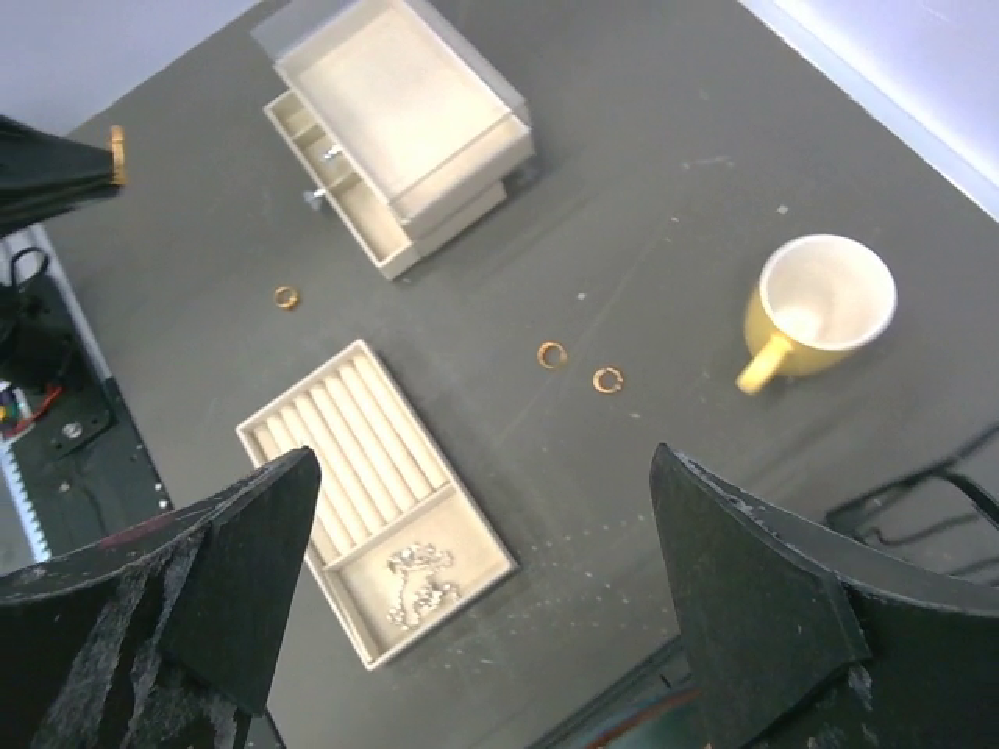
Position of the yellow mug w.r.t. the fingertips, camera axes x right, y down, z forward, in cm.

(23.7, -7.7, 28.8)

